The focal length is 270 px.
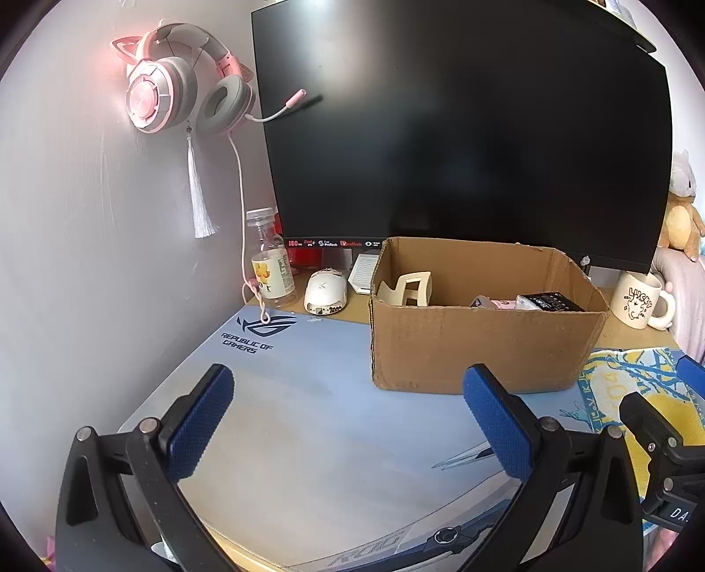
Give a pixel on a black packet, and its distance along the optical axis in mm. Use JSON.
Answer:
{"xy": [553, 302], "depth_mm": 199}

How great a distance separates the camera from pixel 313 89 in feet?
0.838

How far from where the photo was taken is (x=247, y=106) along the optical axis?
0.294 metres

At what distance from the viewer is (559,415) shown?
186 millimetres

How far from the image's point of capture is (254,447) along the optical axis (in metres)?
0.202

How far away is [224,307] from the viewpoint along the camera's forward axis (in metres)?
0.426

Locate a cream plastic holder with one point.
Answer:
(411,288)

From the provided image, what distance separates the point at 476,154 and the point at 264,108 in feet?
0.865

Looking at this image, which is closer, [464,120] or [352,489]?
[352,489]

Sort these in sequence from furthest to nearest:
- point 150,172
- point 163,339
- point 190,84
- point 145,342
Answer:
point 163,339
point 145,342
point 150,172
point 190,84

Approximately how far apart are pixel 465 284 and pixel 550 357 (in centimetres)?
16.6

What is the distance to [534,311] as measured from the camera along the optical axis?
0.168 meters

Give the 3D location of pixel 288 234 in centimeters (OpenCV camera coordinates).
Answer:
(-8.6, -7.8, 37.8)

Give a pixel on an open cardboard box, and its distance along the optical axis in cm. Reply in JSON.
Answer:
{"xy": [480, 347], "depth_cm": 19.8}

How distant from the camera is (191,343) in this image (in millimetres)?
361

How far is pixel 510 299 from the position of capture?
32.8cm

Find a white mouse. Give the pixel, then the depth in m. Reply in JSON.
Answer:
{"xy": [325, 297], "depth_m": 0.387}

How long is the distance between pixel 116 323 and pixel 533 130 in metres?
0.540

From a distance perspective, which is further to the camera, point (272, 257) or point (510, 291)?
point (272, 257)

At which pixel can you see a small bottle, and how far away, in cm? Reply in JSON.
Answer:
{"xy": [270, 268], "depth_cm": 38.0}

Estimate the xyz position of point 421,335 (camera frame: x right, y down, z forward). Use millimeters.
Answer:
(57, 36, 205)

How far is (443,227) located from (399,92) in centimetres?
17.1
